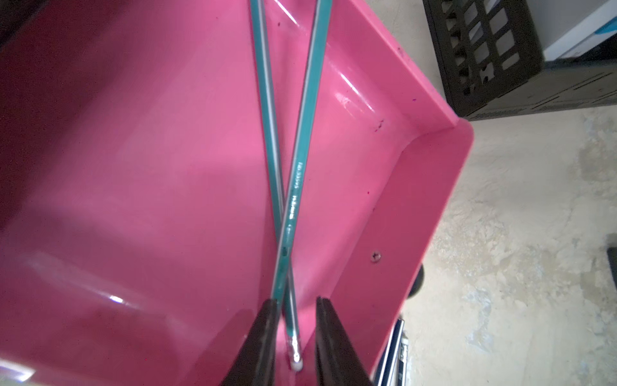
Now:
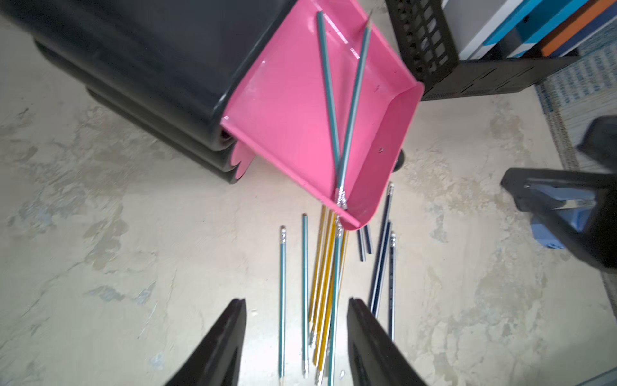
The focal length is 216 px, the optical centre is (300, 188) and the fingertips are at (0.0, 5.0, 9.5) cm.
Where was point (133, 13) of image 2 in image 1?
out of view
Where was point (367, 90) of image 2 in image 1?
[360, 130]
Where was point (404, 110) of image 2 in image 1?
[437, 166]
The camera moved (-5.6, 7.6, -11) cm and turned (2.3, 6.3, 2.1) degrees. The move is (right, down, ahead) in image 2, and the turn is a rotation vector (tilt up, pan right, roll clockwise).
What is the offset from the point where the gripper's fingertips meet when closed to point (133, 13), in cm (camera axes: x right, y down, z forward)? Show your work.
Match in image 1: out of view, so can't triangulate
Depth by eye ≈ 13.1 cm
Right of the camera ≈ -10.2 cm
Down from the camera ≈ -9.9 cm
Offset = (right, down, depth) - fingertips = (-10.2, -9.9, 13.1) - (0.0, 5.0, 9.5) = (-10.2, -14.9, 3.6) cm
Between the fingers? no
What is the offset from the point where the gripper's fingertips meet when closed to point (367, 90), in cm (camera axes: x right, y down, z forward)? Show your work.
Match in image 1: (360, 130)
Lens distortion: small, but non-square pixels can throw off triangulation
Depth by eye ≈ 23.5 cm
Right of the camera ≈ 7.3 cm
Down from the camera ≈ -9.9 cm
Offset = (right, down, depth) - fingertips = (7.3, -9.9, 23.5) - (0.0, 5.0, 9.5) = (7.3, -14.9, 14.0) cm
Between the fingers? no
